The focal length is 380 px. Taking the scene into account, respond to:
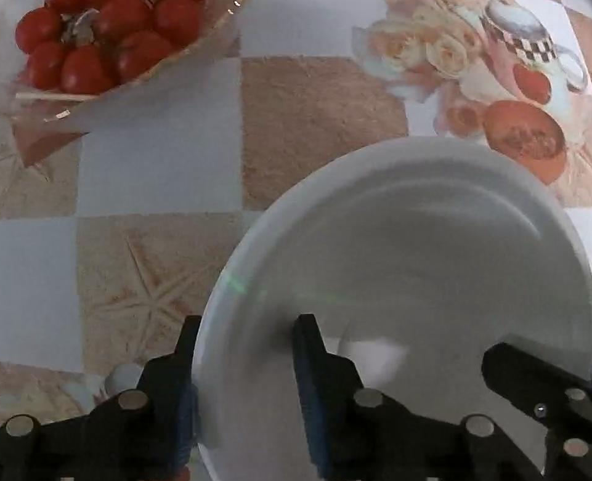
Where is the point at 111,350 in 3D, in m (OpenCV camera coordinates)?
(-0.065, 0.040, 0.120)

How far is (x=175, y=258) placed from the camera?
12.4 cm

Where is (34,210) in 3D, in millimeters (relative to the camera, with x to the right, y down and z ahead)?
(-100, -11, 120)

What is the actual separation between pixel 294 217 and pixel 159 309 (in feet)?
0.218

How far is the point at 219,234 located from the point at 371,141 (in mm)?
63

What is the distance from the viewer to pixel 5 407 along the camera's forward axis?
0.374 ft

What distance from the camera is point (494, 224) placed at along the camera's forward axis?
3.92 inches

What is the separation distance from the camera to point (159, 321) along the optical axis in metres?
0.122

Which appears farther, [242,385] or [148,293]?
[148,293]

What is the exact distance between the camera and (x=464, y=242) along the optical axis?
0.106 meters

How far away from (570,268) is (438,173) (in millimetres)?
52

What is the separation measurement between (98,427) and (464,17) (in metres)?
0.197

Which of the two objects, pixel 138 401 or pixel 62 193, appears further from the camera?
pixel 62 193

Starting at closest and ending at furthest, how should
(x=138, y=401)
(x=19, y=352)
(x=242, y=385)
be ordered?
(x=138, y=401) → (x=242, y=385) → (x=19, y=352)

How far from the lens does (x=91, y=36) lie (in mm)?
107

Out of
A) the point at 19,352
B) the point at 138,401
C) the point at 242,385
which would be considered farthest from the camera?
the point at 19,352

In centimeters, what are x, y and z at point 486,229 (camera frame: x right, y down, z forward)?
(5.6, -0.3, 10.1)

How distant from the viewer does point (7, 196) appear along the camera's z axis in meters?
0.119

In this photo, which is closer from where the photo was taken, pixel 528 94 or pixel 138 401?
pixel 138 401

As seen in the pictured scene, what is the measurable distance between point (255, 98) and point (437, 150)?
0.072m

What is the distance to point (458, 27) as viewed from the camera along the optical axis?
0.454 ft

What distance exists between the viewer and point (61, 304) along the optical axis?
120 mm
